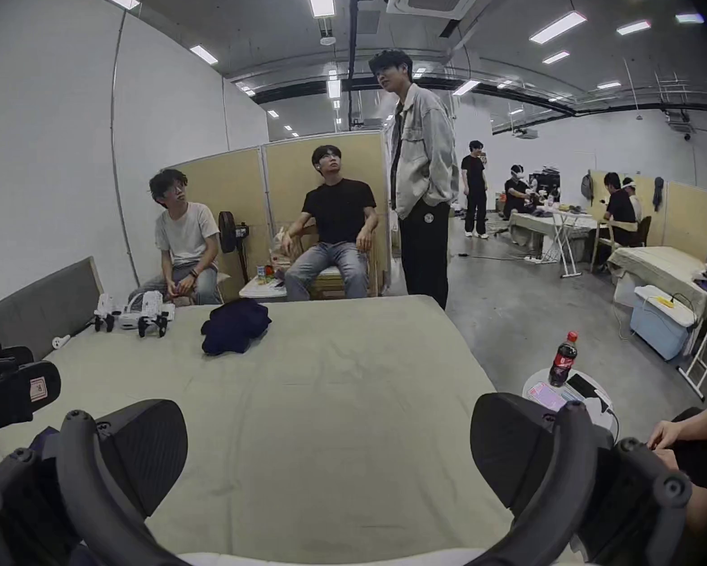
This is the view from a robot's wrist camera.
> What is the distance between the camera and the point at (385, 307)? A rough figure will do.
108 centimeters
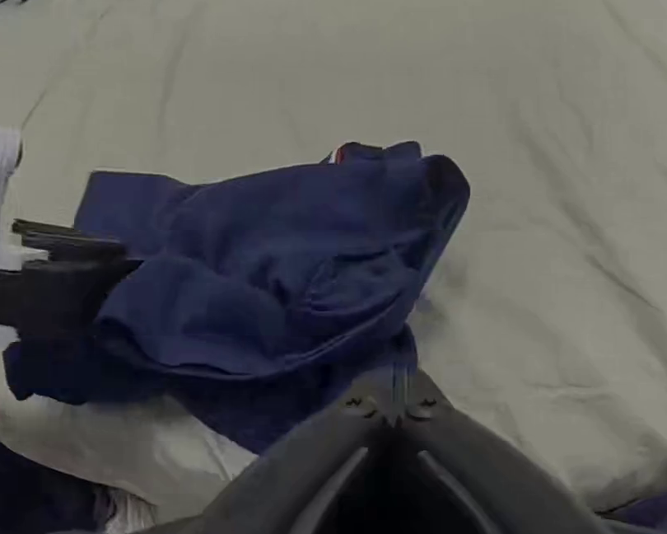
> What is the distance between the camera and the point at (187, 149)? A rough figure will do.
44 centimeters
